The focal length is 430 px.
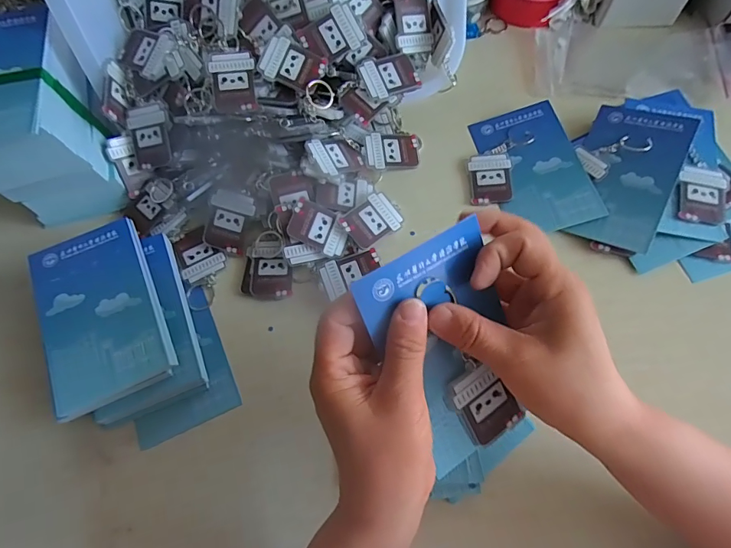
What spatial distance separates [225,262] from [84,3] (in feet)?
0.77

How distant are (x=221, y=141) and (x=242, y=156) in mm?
21

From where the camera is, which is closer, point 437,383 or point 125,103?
point 437,383

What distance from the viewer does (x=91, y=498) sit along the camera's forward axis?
1.006 ft

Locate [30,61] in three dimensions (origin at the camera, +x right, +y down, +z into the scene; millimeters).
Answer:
(-254, -161, 326)

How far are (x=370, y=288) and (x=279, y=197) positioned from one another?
188 mm

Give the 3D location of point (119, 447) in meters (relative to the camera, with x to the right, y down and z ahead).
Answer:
(-0.183, 0.129, 0.320)

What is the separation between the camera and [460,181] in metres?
0.40

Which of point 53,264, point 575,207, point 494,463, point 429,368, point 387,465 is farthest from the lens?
point 575,207

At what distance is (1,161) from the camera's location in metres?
0.33

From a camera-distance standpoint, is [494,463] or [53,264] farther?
[53,264]

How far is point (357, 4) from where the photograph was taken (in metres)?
0.40

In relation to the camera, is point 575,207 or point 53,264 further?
point 575,207

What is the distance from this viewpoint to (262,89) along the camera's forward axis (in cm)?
38.0

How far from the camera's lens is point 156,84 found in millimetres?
373

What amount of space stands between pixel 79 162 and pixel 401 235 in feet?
0.89

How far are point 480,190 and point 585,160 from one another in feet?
0.31

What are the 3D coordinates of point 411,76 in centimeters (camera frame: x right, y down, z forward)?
(4.3, -18.2, 39.9)

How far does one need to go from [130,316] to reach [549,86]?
1.467ft

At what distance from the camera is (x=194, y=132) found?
0.37 metres

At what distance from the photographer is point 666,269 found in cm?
36.5

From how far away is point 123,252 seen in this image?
1.123 ft

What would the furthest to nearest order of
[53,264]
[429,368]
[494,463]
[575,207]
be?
[575,207] > [53,264] > [494,463] > [429,368]
